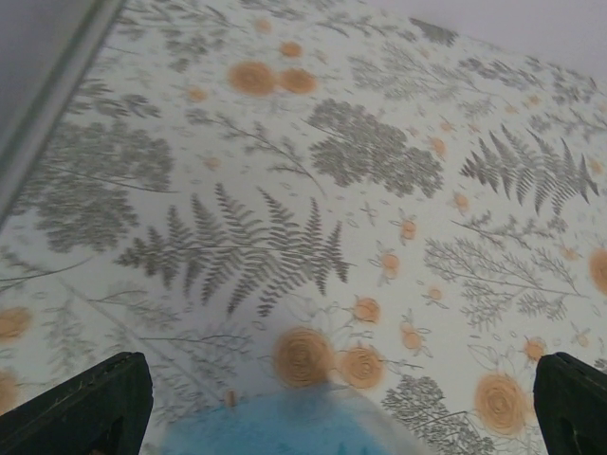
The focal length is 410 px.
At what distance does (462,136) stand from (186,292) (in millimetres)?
284

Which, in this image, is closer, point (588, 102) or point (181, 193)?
point (181, 193)

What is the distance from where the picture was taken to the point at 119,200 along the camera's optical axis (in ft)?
0.964

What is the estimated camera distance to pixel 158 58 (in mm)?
353

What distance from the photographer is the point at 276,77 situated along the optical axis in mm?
369

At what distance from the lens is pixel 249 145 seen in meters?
0.333

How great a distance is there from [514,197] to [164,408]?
1.074 ft

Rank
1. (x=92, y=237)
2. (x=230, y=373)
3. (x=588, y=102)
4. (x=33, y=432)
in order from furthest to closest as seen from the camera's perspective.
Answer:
1. (x=588, y=102)
2. (x=92, y=237)
3. (x=230, y=373)
4. (x=33, y=432)

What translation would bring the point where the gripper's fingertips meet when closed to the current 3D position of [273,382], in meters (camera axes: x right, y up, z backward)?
(-0.028, -0.064, -0.167)

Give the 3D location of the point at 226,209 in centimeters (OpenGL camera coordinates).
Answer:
(-5.6, 1.3, -30.6)

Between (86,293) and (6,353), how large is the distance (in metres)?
0.050

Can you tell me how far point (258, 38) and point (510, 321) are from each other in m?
0.331

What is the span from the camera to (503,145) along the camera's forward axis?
15.27 inches

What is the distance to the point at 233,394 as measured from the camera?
0.254 metres

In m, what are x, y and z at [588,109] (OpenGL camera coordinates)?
(0.325, 0.135, -0.439)

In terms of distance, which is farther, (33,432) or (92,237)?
(92,237)

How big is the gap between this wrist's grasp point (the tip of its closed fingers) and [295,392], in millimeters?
181

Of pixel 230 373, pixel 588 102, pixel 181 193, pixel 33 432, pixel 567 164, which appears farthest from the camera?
pixel 588 102

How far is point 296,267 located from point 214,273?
5.6 centimetres

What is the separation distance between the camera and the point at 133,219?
11.41 inches

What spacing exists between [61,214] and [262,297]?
5.64 inches

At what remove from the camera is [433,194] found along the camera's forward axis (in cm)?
34.7

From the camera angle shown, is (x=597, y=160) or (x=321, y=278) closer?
(x=321, y=278)

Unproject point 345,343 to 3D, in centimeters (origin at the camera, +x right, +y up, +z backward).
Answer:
(2.9, -7.9, -28.0)

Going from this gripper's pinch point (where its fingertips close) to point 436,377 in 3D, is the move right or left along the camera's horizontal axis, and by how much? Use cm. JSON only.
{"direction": "right", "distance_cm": 8.4}

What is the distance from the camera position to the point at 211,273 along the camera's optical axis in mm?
284

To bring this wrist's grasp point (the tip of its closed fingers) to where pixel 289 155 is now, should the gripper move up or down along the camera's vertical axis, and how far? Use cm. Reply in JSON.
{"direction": "up", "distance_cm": 9.2}
